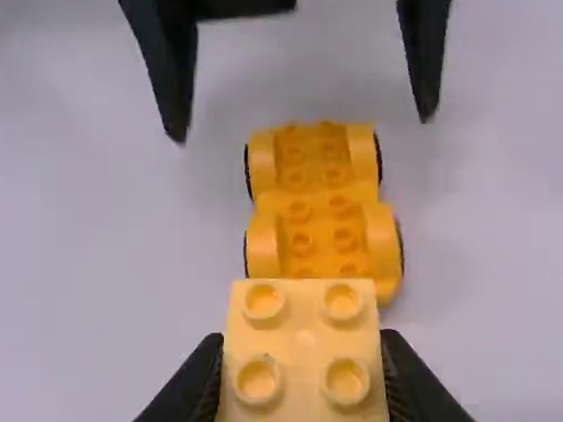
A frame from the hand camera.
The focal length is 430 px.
The distance from the camera to the spot at pixel (414, 16) is 15.7 centimetres.
Of the block seen at (302, 369) and the spot at pixel (372, 205), nearest the camera position is the block seen at (302, 369).
Looking through the camera, the spot at pixel (207, 226) is about 20.6 centimetres away.
